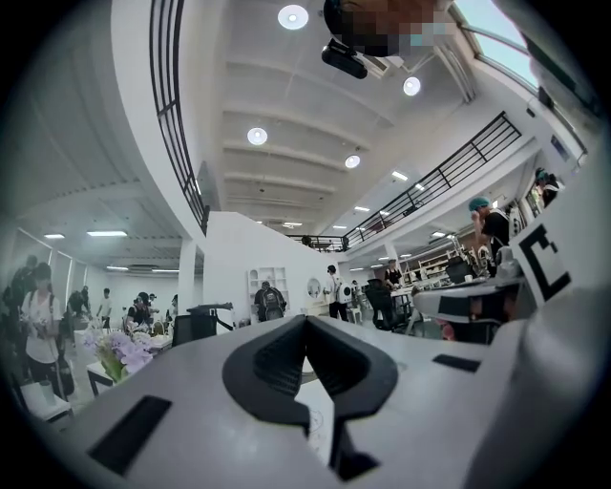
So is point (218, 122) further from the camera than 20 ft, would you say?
no
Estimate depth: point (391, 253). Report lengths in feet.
16.6 ft
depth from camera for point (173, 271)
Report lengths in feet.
14.5 ft
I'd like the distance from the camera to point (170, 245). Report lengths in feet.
9.3 ft
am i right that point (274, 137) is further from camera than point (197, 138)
yes
